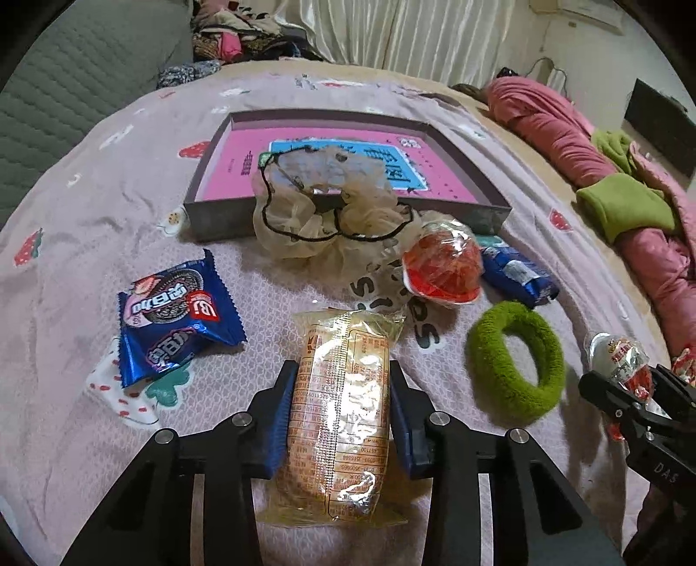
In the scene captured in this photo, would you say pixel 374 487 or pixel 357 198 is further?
pixel 357 198

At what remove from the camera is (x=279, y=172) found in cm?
16.3

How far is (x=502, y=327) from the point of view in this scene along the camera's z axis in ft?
0.470

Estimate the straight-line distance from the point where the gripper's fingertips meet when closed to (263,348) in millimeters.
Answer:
45

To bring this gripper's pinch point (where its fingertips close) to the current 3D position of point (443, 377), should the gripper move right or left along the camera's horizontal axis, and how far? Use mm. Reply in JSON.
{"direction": "right", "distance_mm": 57}

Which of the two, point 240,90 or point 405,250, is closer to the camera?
point 405,250

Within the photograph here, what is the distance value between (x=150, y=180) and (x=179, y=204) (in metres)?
0.076

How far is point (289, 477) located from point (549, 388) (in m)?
0.150

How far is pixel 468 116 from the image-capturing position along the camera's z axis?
1.759 ft

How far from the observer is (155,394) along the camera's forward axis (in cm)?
10.7

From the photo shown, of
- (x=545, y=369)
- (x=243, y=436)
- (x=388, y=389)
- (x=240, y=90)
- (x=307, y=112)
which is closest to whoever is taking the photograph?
(x=243, y=436)

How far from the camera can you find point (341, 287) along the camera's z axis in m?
0.172

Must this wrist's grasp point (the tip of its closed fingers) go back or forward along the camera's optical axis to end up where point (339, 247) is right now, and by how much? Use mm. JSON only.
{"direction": "forward", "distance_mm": 26}

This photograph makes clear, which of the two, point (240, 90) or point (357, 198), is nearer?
point (357, 198)

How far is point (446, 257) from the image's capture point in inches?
5.42

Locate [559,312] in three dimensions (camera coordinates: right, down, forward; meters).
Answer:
(0.192, 0.013, 0.182)

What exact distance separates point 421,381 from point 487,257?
0.113 m

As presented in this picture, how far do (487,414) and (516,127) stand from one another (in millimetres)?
969

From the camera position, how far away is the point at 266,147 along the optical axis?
0.925 feet

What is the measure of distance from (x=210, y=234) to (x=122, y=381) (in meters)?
0.131

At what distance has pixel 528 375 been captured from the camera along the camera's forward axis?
14.0 centimetres

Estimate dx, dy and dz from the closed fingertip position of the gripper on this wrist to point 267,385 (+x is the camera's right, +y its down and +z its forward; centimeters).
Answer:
(-3.8, 0.9, -0.4)

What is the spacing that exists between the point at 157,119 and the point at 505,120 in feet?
3.291

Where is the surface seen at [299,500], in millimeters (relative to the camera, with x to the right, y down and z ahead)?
(-16, 74, 77)

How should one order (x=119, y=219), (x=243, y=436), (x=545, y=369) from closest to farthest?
(x=243, y=436) → (x=545, y=369) → (x=119, y=219)

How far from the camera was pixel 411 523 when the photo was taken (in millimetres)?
89

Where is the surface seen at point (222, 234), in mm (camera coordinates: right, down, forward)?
(-95, -50, 193)
